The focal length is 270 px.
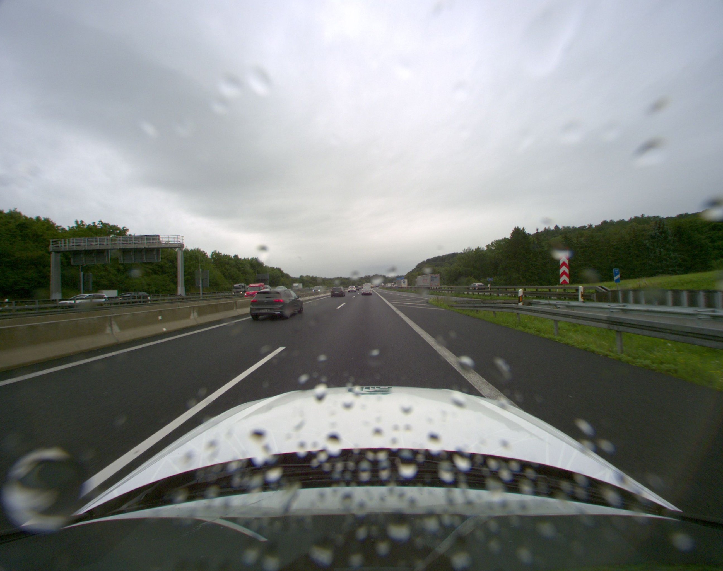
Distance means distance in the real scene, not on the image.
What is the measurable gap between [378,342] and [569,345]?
4.60m

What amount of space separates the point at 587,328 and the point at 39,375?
12.9 m

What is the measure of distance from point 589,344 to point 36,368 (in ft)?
38.6

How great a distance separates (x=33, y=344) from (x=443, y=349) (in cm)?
888

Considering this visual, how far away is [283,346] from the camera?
691cm

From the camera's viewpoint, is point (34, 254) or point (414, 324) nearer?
point (414, 324)

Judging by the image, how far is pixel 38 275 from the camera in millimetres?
34340

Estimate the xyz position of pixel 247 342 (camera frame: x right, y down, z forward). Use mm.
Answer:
(-3280, 1608, 7474)

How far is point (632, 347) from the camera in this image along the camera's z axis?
6153 mm

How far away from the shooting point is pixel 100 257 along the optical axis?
35.9m

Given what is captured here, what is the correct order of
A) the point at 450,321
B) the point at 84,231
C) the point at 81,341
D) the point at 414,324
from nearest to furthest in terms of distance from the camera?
the point at 81,341 → the point at 414,324 → the point at 450,321 → the point at 84,231

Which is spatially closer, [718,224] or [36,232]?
[36,232]

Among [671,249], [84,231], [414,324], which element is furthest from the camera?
[671,249]

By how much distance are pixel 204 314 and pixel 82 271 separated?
4990 cm

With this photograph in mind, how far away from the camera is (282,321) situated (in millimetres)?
11870

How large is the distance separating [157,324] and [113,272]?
52193 millimetres

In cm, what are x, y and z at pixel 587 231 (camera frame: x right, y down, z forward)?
(6087, -1431, 7466)

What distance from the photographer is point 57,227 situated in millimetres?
42068

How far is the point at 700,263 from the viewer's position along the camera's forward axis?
61130 mm

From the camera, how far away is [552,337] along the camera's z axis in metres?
7.45

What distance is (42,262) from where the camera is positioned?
3558 centimetres

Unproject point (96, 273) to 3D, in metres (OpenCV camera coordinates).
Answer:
(-44.37, -1.69, 44.53)

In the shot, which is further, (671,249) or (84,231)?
(671,249)
